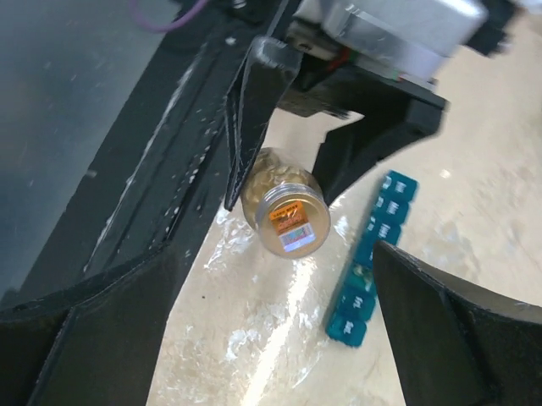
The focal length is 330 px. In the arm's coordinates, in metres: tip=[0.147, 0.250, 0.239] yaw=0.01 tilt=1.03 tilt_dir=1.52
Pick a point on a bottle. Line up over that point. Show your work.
Bottle: at (284, 207)
Where the gripper would land: (269, 250)
Gap right in the image: about 0.007 m
Gap up in the image: about 0.022 m
Image right, in the arm's axes = (cos(yaw), sin(yaw)) = (cos(0.01), sin(0.01)) = (1.000, 0.010)
Image up, in the arm's axes = (-sin(yaw), cos(yaw)) = (-0.010, 1.000)
Move = gap right * image right + gap up * image up = 0.007 * (1.000, 0.010) + 0.022 * (-0.010, 1.000) = (0.007, 0.022) m
Target = tip + move = (0.147, 0.250) + (0.007, 0.022) = (0.154, 0.272) m
Length of the move = sqrt(0.007^2 + 0.022^2) = 0.023 m
Lined up before the move (within 0.02 m)? 0.023 >= 0.02, so no
